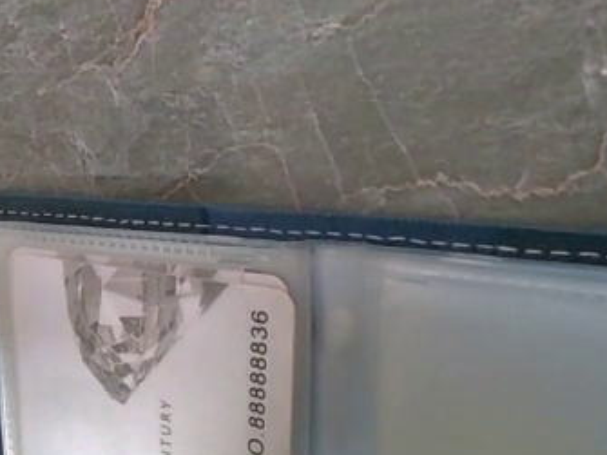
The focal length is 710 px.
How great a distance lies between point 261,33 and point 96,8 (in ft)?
0.105

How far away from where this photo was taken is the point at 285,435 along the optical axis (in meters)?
0.103

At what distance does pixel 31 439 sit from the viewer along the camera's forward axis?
0.414ft

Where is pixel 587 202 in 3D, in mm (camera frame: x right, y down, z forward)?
(35, -3, 90)

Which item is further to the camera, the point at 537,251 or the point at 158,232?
the point at 158,232

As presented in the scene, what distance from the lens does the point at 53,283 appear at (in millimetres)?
120

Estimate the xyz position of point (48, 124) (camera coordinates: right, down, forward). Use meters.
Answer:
(-0.046, -0.019, 0.127)

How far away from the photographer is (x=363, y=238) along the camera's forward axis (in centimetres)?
10.2

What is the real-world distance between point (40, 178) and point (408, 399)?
7.7 centimetres

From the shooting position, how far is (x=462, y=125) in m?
0.096

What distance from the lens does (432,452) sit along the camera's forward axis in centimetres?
10.1

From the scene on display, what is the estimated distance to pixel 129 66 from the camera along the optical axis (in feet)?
0.386

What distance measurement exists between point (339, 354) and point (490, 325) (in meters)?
0.022

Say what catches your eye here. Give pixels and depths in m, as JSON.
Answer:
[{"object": "card holder", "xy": [573, 450], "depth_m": 0.093}]

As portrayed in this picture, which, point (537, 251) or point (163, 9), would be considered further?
point (163, 9)

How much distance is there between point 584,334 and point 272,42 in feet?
0.193

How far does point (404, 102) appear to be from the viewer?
0.099 m
